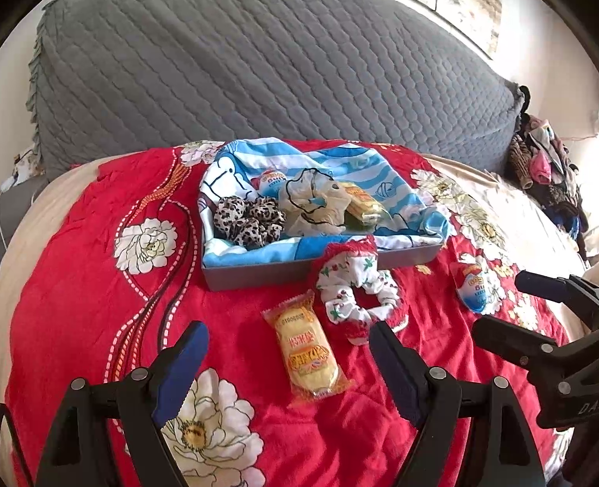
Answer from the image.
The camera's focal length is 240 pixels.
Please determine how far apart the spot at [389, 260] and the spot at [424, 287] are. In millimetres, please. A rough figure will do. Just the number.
61

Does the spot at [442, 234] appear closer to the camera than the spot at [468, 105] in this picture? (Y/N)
Y

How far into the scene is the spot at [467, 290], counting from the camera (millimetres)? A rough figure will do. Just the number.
245

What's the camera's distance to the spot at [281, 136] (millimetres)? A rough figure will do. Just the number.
606

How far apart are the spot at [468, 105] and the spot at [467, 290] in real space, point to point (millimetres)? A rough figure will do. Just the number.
936

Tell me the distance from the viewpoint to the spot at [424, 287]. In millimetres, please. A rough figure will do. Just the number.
273

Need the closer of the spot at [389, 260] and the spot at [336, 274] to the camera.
spot at [336, 274]

